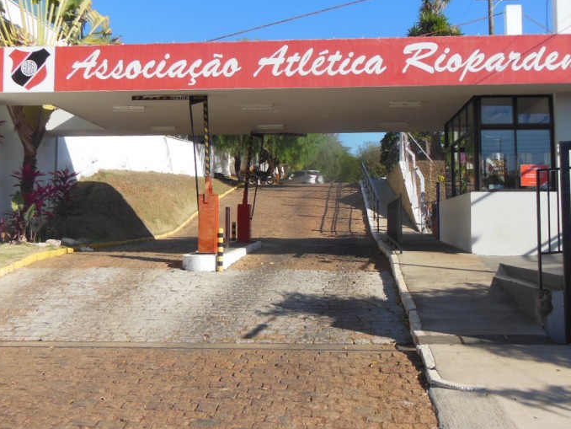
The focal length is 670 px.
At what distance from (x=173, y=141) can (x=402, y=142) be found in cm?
1180

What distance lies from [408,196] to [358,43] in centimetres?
1175

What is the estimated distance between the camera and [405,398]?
20.6 ft

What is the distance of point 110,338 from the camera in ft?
28.8

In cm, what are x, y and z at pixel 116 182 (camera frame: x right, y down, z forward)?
(-600, -115, 2384)

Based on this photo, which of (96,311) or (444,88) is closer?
(96,311)

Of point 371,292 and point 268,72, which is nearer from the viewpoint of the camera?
point 371,292

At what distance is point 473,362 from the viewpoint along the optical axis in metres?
7.05

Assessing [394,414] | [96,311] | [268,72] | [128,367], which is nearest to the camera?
[394,414]

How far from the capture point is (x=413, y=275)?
11432mm

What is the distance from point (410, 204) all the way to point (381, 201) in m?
3.39

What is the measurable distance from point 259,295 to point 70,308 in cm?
290

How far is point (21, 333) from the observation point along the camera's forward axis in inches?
359

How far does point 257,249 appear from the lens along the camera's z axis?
1648 centimetres

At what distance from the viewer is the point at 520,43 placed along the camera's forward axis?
41.5 ft

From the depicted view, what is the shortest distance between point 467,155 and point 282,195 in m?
19.1

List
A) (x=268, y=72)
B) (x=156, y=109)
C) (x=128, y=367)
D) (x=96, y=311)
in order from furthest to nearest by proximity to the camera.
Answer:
(x=156, y=109), (x=268, y=72), (x=96, y=311), (x=128, y=367)

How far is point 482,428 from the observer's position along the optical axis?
5355mm

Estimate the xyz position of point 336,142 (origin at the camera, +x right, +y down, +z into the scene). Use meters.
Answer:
(5.41, -7.68, 70.26)

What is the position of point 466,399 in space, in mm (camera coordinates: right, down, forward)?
(1622, 1659, 6017)

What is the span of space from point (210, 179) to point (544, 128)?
22.9 ft

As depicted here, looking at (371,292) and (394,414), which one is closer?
(394,414)

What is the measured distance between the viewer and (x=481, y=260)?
41.7 ft
